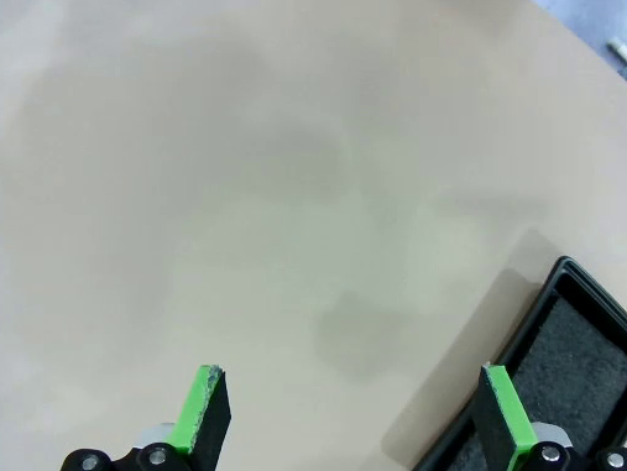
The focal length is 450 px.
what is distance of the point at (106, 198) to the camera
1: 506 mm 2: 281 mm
2

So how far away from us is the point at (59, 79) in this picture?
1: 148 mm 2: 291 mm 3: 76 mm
2

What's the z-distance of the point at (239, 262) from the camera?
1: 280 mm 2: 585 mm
1

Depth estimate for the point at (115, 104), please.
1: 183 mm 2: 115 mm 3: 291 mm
3

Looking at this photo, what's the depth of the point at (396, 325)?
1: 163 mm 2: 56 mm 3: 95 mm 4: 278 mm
4

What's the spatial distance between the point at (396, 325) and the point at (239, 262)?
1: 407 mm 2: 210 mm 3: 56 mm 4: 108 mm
4

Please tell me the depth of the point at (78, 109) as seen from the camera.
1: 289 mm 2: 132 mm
1

